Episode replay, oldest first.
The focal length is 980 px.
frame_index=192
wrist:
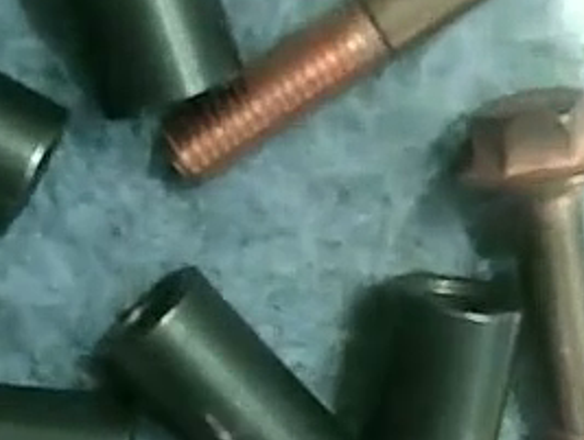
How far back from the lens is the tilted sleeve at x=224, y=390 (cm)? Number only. 12.1
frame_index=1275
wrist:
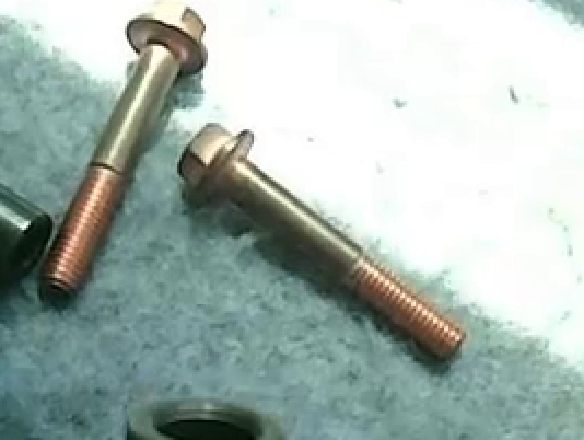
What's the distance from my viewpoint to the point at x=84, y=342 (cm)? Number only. 21.0
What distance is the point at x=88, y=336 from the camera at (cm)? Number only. 21.1
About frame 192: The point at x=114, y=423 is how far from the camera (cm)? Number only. 12.5
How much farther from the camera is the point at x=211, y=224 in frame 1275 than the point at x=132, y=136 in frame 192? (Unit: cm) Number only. 10.0
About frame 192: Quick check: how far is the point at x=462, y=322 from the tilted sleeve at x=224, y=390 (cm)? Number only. 3.1
